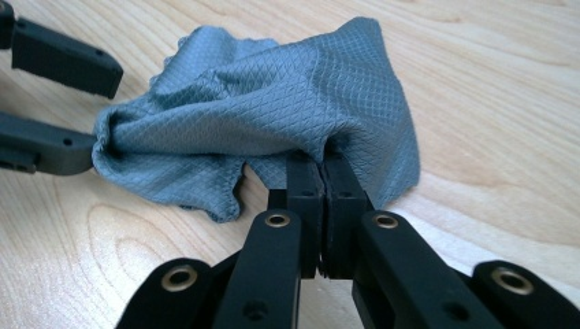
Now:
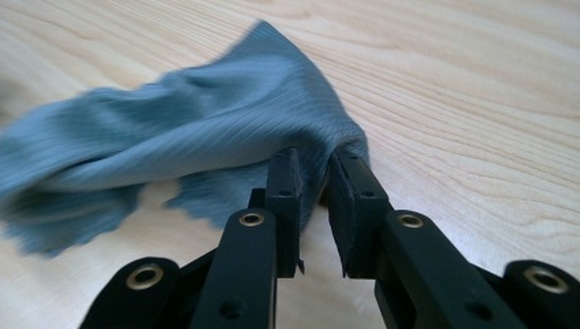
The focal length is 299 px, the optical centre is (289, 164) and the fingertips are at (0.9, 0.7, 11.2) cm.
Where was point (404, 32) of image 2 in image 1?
[572, 50]
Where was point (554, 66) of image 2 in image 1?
out of view
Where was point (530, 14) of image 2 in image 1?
out of view
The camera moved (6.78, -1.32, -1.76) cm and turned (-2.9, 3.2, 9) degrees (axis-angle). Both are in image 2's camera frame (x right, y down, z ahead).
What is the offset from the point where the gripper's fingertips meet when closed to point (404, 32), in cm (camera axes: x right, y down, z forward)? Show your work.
In image 1: (572, 50)
Lens distortion: small
Without the rotation = (572, 50) rotated by (2.9, -3.2, -9) degrees = (527, -3)
Parallax in x = 527 − 404 = 123 px
Pixels from centre = 527 − 289 = 238 px
Depth = (focal length × move right − pixels from centre × move ahead) / parallax = (299 × 6.78 − 238 × (-1.76)) / 123 = (2027.22 − (-418.88)) / 123 = 2446.1 / 123 = 19.9 cm
Right of the camera = (x − centre x) × depth / focal length = (404 − 289) × 19.9 / 299 = 7.7 cm
Down from the camera = (y − centre y) × depth / focal length = (32 − 164) × 19.9 / 299 = -8.8 cm
Offset = (right, down, depth) − fingertips = (7.7, -8.8, 19.9) − (0.9, 0.7, 11.2) = (6.8, -9.5, 8.7) cm
Between the fingers? no
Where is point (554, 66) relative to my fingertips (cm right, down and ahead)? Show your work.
In image 1: out of view, so can't triangulate
Depth by eye ≈ 17.8 cm
Right of the camera ≈ 16.0 cm
Down from the camera ≈ -5.9 cm
Offset = (right, down, depth) − fingertips = (16.0, -5.9, 17.8) − (0.9, 0.7, 11.2) = (15.1, -6.6, 6.6) cm
Between the fingers? no
